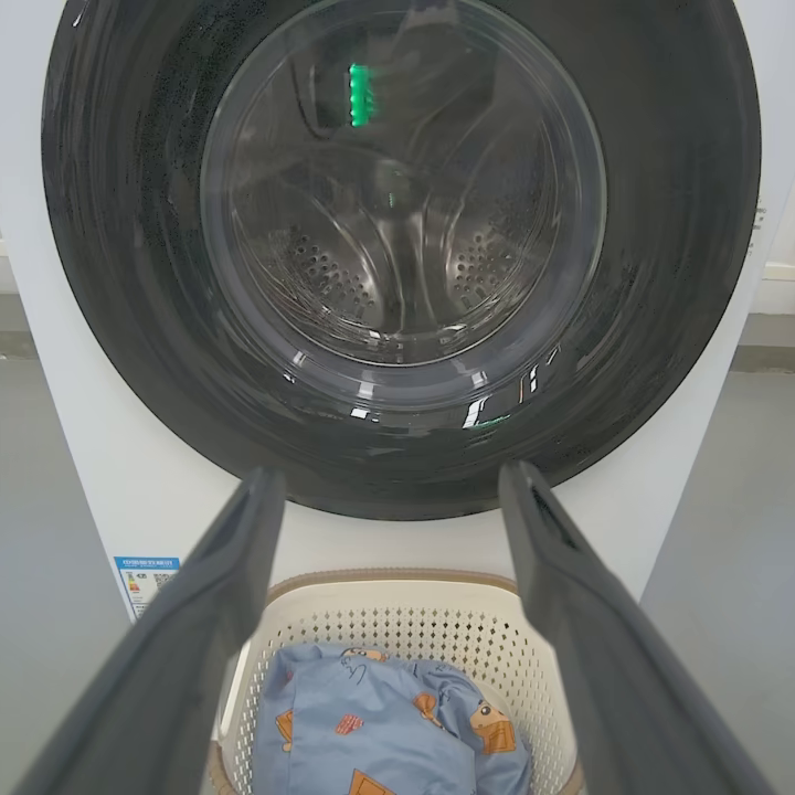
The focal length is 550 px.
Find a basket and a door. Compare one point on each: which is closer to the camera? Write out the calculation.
Basket: at (387, 618), depth ≈ 56.2 cm
Door: at (674, 277), depth ≈ 38.4 cm
Comparison: 38.4 < 56.2
Answer: door
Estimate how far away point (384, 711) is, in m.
0.45
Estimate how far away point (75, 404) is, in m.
0.46
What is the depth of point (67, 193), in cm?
35.1
